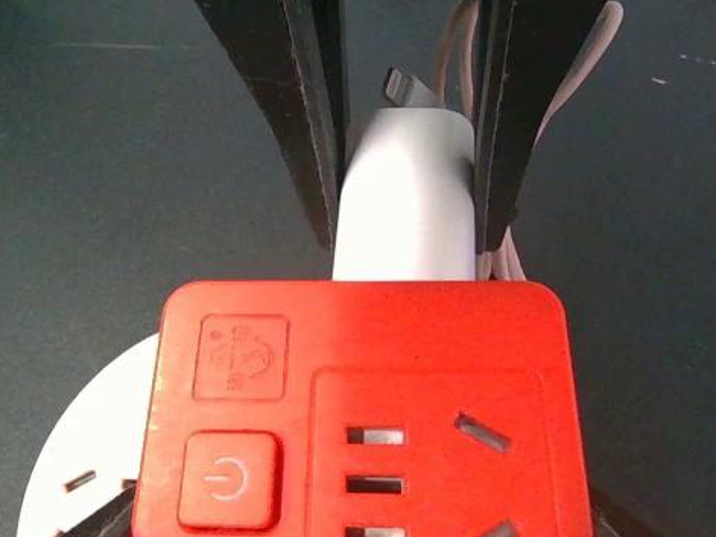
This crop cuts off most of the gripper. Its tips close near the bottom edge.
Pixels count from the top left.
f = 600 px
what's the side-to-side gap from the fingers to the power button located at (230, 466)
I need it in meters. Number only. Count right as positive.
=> -0.016
